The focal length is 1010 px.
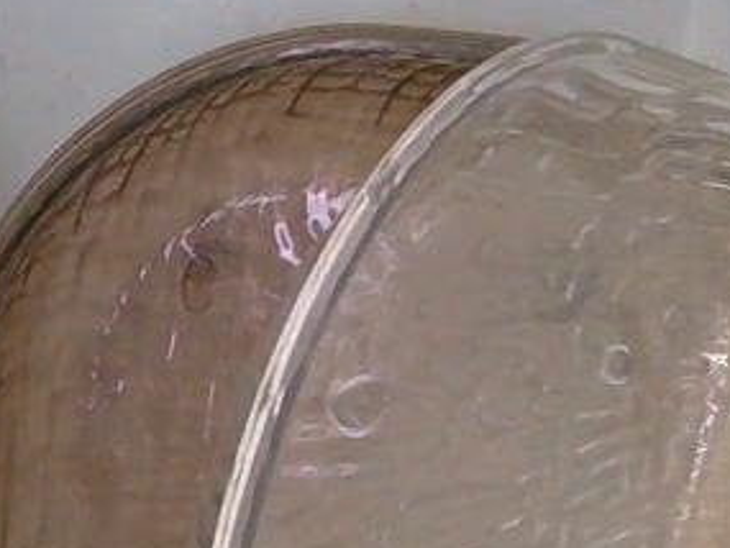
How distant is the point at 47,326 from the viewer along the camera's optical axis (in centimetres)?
14.8

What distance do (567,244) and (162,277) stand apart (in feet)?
0.190

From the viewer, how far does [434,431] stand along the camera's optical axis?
13.9 centimetres

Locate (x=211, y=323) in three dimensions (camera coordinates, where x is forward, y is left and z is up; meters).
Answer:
(0.148, 0.023, -0.007)

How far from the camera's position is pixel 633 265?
0.153m

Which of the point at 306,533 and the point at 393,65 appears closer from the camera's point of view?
the point at 306,533

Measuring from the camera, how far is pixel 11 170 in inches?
6.18

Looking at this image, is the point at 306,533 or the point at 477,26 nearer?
the point at 306,533

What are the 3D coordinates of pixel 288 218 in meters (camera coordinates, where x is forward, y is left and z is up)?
(0.146, 0.011, 0.008)

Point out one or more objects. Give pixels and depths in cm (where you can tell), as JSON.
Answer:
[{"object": "tilted clear plate", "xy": [549, 444]}, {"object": "flat brown plate", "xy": [88, 444], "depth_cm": 15.0}]

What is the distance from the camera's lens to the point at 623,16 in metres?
0.176

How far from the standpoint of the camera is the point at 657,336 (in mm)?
159

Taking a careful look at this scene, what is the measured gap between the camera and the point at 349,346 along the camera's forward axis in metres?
0.127

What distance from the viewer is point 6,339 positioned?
14.8cm

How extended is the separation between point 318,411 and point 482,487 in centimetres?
3.2

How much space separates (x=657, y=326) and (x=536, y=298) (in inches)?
0.97

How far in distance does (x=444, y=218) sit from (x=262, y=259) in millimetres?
29
